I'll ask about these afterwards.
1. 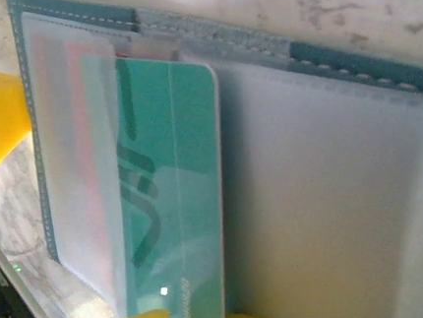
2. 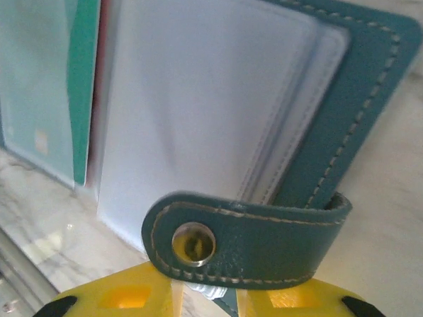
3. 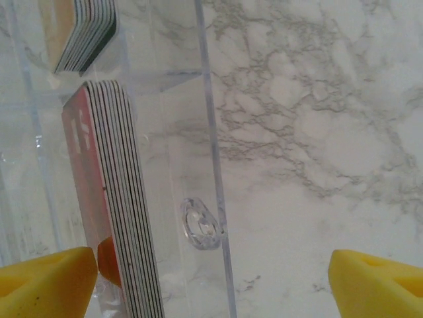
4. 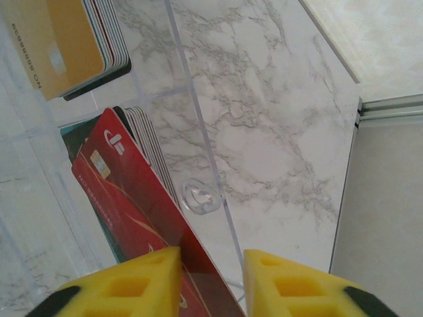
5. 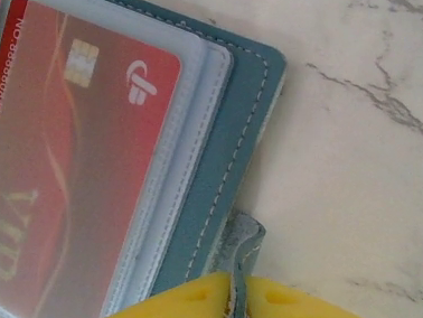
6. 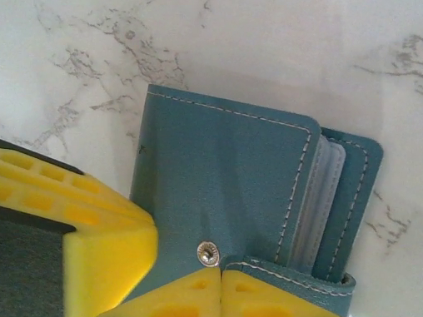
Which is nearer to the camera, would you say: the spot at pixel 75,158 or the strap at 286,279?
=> The strap at 286,279
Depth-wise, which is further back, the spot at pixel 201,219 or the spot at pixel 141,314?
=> The spot at pixel 201,219
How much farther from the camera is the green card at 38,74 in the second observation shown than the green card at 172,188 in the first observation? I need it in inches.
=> 1.2 in
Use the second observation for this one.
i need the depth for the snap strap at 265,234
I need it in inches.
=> 2.3 in
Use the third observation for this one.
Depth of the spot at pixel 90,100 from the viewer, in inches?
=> 2.9 in
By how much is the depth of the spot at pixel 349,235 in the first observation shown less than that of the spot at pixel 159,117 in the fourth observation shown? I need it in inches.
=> 5.2 in
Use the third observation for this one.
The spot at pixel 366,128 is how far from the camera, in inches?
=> 9.8 in
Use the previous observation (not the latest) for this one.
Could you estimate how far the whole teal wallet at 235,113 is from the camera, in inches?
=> 4.0 in
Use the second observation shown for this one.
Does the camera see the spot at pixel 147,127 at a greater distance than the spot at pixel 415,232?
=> Yes
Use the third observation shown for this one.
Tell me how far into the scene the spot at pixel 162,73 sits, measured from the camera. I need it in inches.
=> 6.5 in
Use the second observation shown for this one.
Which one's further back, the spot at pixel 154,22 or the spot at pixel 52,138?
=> The spot at pixel 52,138
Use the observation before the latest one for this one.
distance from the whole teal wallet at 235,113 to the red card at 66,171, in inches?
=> 1.9 in
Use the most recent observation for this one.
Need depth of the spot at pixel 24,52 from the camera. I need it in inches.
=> 7.7 in
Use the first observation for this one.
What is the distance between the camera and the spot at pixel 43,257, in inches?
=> 9.3 in
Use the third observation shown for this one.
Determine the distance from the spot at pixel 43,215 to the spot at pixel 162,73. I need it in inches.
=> 4.2 in
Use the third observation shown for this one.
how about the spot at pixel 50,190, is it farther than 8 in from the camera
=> No
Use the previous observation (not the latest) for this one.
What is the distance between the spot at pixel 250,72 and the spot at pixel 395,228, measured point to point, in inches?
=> 1.9 in
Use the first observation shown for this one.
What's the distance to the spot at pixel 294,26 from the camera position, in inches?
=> 2.6 in
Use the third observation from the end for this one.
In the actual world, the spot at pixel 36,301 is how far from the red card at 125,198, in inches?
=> 4.4 in
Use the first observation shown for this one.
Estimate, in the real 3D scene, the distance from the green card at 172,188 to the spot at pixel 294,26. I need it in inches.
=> 1.7 in
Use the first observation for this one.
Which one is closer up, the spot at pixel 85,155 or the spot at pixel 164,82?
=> The spot at pixel 164,82
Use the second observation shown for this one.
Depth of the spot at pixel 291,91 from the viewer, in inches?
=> 2.8 in
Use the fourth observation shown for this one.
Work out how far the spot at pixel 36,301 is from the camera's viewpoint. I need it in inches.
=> 6.0 in
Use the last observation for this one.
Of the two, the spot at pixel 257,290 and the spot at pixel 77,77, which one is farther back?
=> The spot at pixel 77,77
